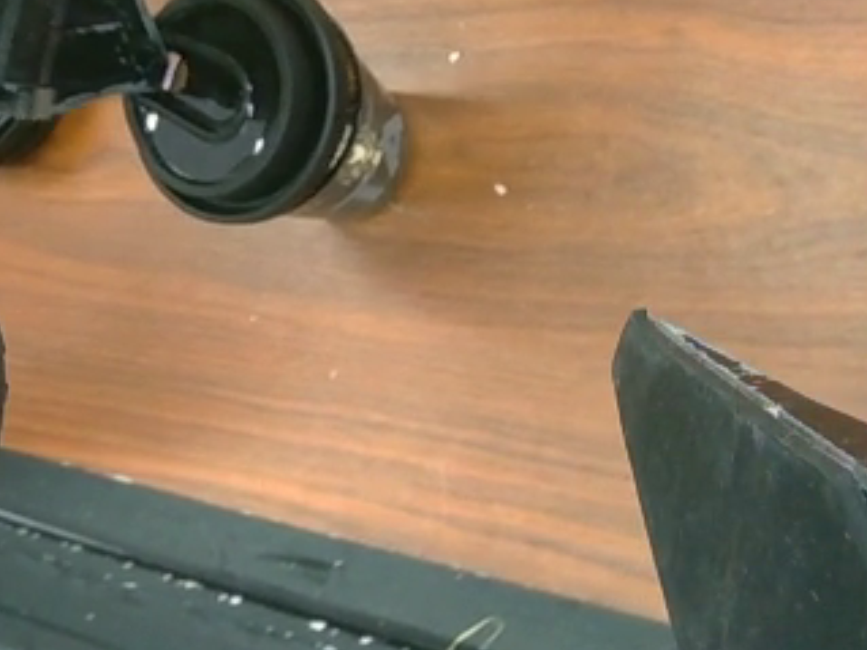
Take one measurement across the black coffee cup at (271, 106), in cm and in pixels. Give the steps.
Physical size ≈ 8.3 cm
Endpoints: (162, 187), (352, 47)
Apparent size = √((352 - 162)² + (187 - 47)²) = 236 px
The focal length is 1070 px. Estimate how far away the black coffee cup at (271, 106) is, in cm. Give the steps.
Depth = focal length · physical size / apparent size = 1070 · 8.3 / 236 = 37.6 cm
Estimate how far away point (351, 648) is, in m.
0.461
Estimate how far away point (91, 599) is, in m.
0.518
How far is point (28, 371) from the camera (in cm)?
55.8
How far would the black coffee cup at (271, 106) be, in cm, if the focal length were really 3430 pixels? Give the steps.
Depth = focal length · physical size / apparent size = 3430 · 8.3 / 236 = 120.6 cm
